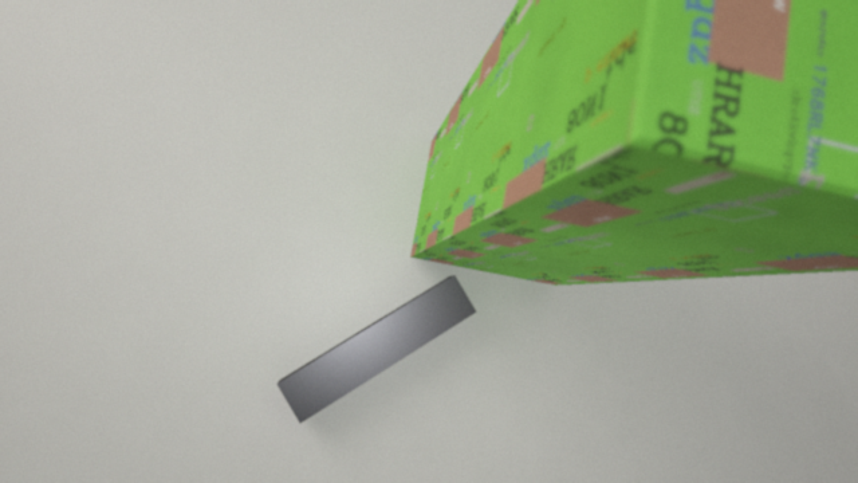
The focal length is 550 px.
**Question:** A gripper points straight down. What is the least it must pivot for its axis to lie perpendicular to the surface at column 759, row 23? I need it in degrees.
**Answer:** 0 deg.

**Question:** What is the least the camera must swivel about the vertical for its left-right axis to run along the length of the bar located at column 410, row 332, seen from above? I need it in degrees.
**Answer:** 31 deg.

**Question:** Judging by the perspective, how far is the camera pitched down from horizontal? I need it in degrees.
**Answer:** 79 deg.

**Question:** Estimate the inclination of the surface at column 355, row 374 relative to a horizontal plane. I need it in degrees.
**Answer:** 0 deg.

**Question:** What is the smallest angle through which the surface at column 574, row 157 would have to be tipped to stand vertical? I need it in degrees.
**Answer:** 0 deg.

